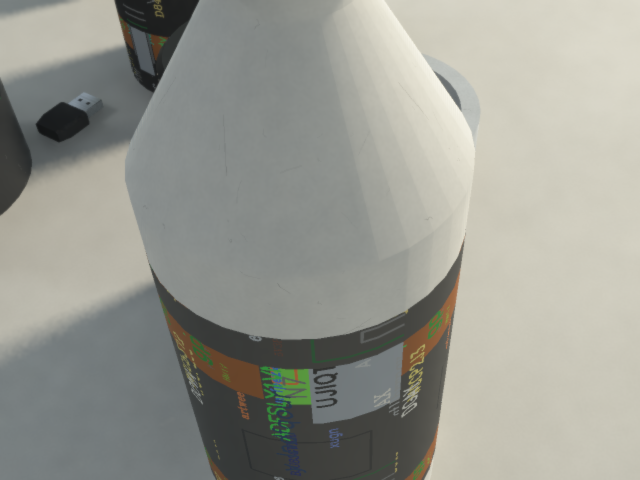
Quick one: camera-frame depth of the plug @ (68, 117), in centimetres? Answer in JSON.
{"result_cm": 35.3}
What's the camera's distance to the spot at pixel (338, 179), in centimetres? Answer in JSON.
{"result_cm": 12.5}
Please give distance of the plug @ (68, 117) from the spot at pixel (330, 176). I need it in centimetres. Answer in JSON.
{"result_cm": 26.1}
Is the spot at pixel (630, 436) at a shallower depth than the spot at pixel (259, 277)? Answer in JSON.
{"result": false}
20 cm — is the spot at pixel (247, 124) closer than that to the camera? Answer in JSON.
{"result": true}
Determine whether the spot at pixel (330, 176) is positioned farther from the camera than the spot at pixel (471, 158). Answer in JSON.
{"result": false}
